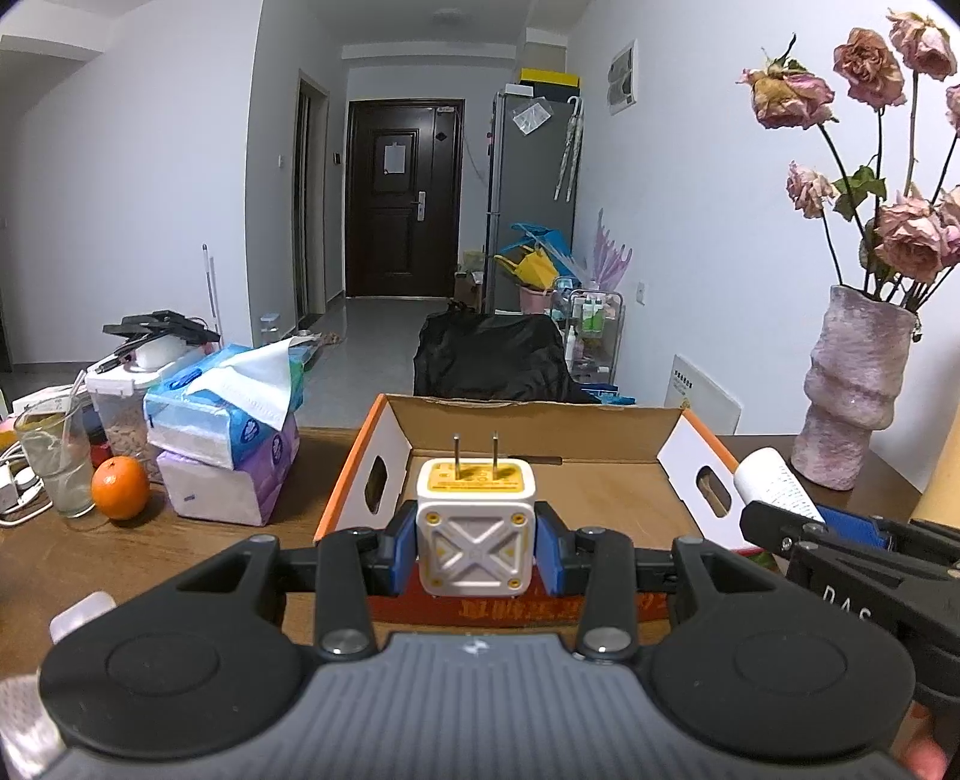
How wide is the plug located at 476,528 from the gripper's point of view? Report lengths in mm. Approximately 36 mm
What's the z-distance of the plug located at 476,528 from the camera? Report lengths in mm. Approximately 135 mm
